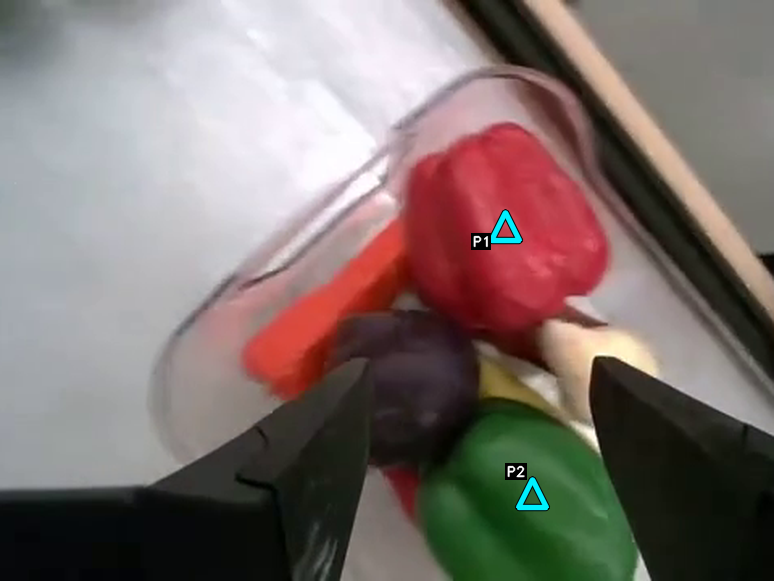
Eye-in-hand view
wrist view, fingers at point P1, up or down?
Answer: up
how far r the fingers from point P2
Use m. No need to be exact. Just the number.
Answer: 0.09
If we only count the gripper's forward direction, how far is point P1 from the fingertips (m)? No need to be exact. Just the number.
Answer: 0.09
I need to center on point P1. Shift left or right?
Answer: right
